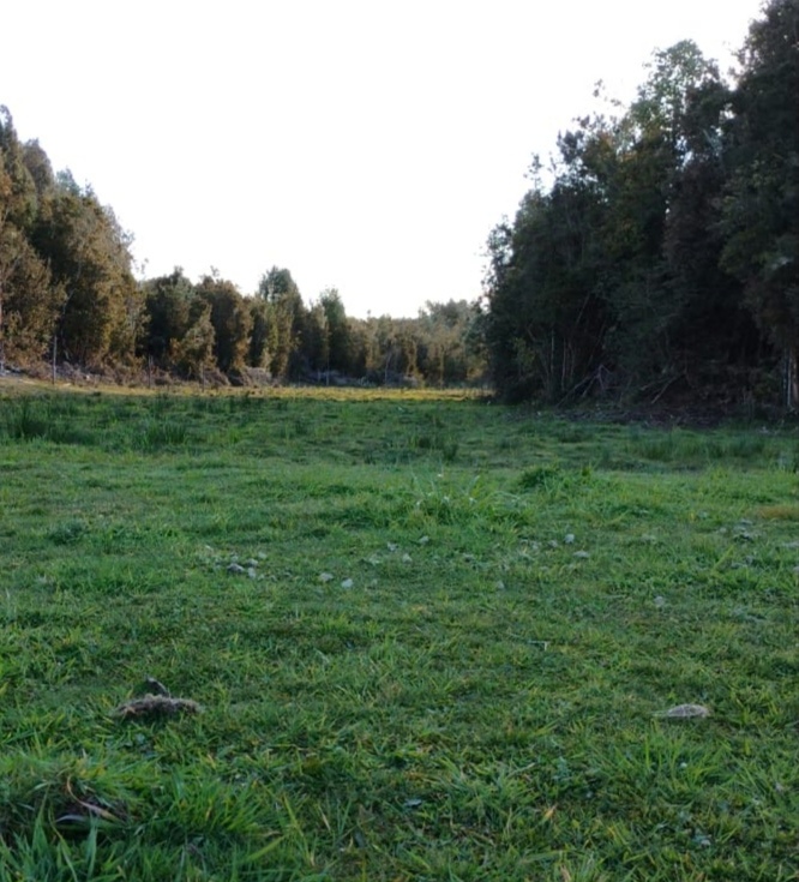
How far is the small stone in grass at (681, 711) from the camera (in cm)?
277.3
